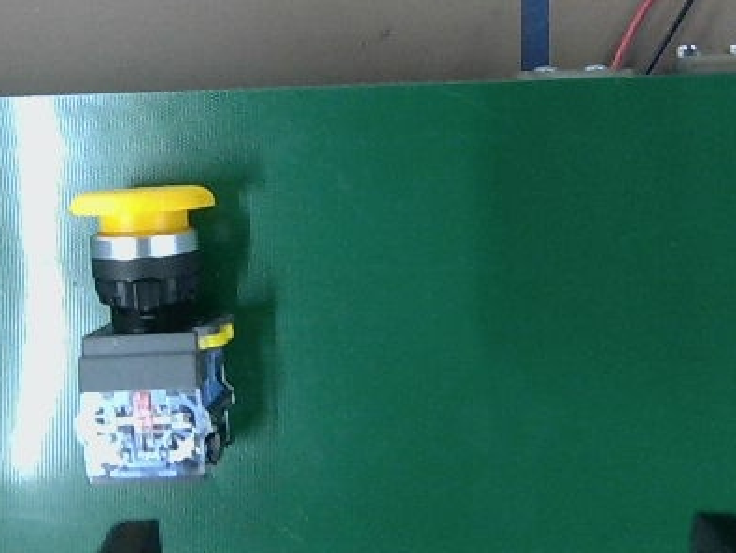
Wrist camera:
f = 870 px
Operator: depth from camera for point (x=262, y=17)
Report lengths in centimetres. Format: JSON
Robot: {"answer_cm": 32.4}
Operator: depth from camera for point (x=404, y=103)
Report lengths in centimetres. Format: JSON
Robot: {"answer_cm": 25.3}
Operator: depth from camera for point (x=176, y=548)
Report lengths in centimetres. Format: JSON
Robot: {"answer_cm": 26.3}
Operator: depth from camera for point (x=116, y=25)
Report lengths in centimetres. Format: JSON
Robot: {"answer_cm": 32.9}
Operator: depth from camera for point (x=598, y=258)
Report lengths in centimetres. Format: JSON
Robot: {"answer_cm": 25.2}
Operator: depth from camera for point (x=27, y=320)
Report lengths in centimetres. Format: JSON
Robot: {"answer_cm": 26.5}
Operator: Tell me the distance between the camera and point (x=277, y=51). Report lengths in centimetres. Format: JSON
Robot: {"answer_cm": 32.5}
Operator: Please estimate how far point (x=116, y=25) lies from point (x=404, y=103). Report lengths in centimetres. Format: JSON
Robot: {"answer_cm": 14.0}
